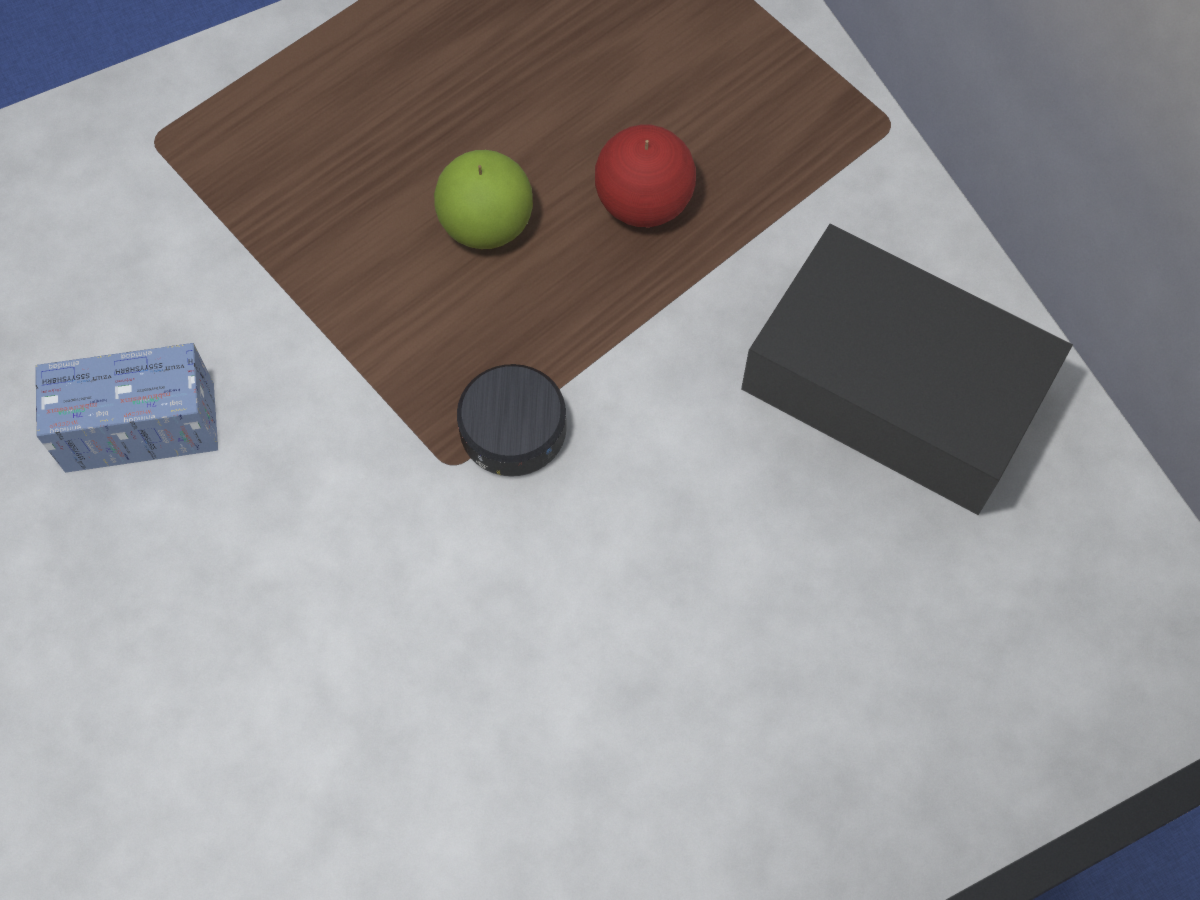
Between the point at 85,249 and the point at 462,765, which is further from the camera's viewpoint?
the point at 85,249

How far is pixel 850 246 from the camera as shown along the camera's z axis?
1.218 metres

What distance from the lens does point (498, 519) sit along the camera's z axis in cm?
119.7

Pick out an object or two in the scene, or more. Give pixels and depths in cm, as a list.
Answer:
- box (126, 407): 115.8 cm

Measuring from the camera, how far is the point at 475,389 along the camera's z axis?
1203 millimetres

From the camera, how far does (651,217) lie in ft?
4.137

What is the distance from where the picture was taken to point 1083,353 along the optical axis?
153.2 centimetres

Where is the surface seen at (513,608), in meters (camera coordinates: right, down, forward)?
(-0.065, 0.120, 1.167)

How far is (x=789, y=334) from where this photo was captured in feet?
3.891

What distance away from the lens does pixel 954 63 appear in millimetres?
1521

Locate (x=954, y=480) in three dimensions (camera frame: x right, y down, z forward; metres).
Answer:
(0.270, 0.023, 1.172)

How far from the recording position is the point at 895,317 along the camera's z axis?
1192mm

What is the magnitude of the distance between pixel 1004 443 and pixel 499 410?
0.383 meters

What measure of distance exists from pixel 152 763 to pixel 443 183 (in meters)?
0.503

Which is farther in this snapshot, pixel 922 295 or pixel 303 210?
pixel 303 210

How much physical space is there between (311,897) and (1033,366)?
659 millimetres

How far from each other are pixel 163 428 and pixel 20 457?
0.448 ft
